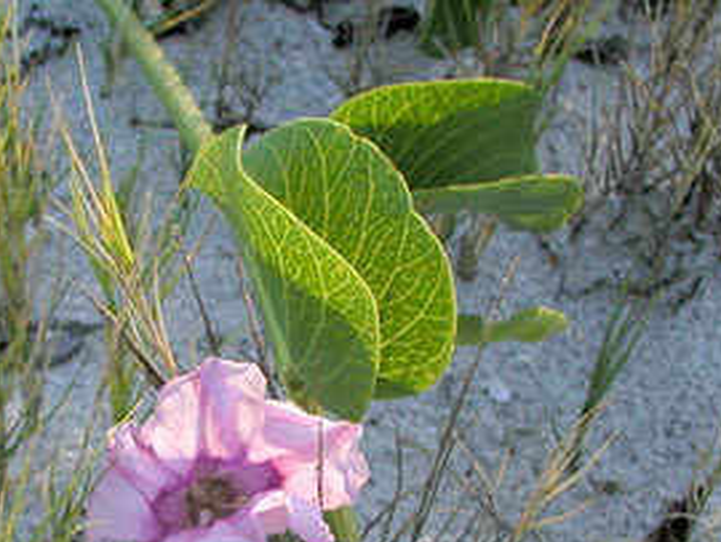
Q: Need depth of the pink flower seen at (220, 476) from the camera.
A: 0.511 meters
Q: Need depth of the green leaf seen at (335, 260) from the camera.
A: 0.486 meters
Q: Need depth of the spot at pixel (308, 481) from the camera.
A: 0.504 meters
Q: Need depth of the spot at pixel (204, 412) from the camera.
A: 0.501 meters
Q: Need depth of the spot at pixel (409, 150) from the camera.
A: 0.572 meters
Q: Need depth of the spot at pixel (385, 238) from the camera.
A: 0.510 meters
